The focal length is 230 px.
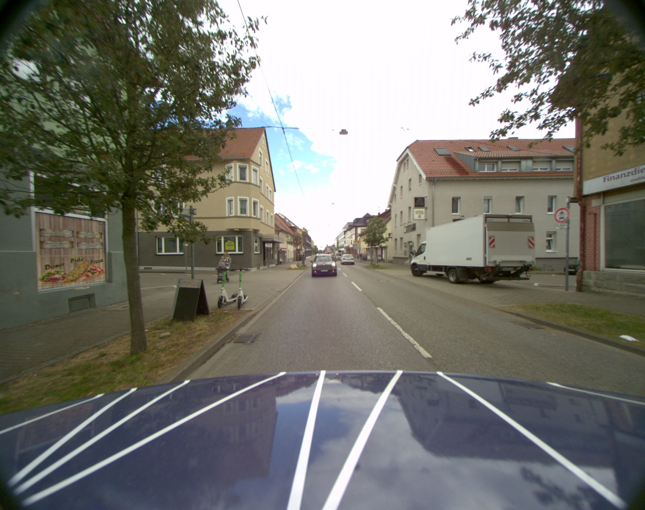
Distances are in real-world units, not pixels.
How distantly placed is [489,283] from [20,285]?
13912 millimetres

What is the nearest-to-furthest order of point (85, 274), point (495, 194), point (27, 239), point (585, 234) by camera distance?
point (27, 239) < point (85, 274) < point (585, 234) < point (495, 194)

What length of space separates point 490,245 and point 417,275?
604 cm

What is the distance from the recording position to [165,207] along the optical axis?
3092mm

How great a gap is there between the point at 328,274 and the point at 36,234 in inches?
484

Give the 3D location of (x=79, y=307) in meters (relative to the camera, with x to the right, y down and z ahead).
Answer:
(-6.52, 1.32, 6.04)

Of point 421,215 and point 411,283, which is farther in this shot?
point 421,215

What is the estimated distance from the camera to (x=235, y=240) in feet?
81.6

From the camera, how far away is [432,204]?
19819 mm

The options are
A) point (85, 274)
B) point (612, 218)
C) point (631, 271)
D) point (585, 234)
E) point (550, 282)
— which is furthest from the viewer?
point (550, 282)

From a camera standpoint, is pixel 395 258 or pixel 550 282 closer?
pixel 550 282

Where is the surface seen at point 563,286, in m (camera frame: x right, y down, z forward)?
(12.24, 1.51, 11.59)

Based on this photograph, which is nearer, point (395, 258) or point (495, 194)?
point (495, 194)

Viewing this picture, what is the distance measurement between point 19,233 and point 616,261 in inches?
640

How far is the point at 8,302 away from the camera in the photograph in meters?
4.65

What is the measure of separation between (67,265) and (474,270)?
535 inches

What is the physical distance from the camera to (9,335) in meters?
4.65

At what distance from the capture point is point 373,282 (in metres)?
12.8

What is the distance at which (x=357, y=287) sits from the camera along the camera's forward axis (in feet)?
36.4

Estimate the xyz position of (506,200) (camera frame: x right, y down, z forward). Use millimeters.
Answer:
(16088, -5004, 19907)

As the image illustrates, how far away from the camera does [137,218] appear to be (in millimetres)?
3538

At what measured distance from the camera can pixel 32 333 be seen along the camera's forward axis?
486 cm

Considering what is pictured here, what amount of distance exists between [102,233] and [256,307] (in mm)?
5024
